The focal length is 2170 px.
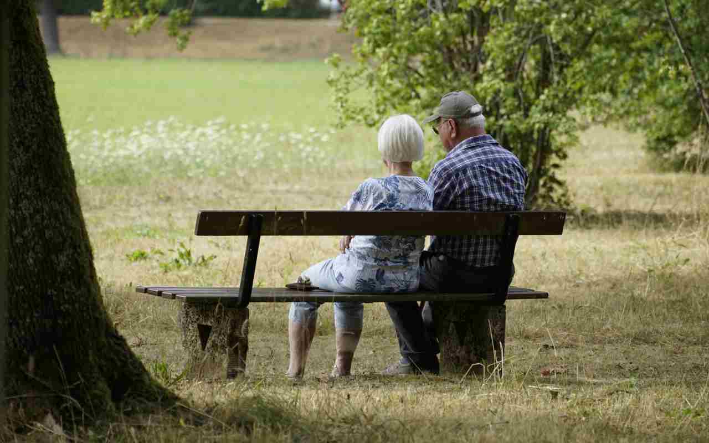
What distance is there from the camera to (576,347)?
13.5m

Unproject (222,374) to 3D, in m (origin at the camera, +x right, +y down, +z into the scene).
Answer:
(-0.62, 0.72, 10.17)

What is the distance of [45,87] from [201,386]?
1748mm

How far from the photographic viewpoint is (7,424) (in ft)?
25.8

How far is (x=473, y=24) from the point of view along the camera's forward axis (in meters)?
25.3

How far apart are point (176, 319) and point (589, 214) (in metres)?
12.8

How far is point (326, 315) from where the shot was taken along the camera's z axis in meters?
15.5

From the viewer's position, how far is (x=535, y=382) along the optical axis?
34.8ft

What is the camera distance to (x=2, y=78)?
8.01 meters

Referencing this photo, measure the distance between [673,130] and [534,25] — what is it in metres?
10.7

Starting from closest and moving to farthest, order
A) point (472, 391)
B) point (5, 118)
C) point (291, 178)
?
1. point (5, 118)
2. point (472, 391)
3. point (291, 178)

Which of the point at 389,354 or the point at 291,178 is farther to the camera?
the point at 291,178

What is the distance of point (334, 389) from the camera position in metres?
9.92

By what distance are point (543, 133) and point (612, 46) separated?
1883mm

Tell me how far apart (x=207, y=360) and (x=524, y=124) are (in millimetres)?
13717

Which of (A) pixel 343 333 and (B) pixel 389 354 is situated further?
(B) pixel 389 354

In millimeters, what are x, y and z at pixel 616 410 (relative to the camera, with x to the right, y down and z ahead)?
(1116, 805, 9227)

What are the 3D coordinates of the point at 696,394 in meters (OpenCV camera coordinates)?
(1.61, 0.82, 10.23)

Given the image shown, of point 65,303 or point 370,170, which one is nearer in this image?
point 65,303

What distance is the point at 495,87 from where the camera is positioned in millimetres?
22672

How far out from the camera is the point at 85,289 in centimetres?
823

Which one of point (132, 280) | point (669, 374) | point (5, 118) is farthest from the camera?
point (132, 280)

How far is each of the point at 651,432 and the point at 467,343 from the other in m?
2.63
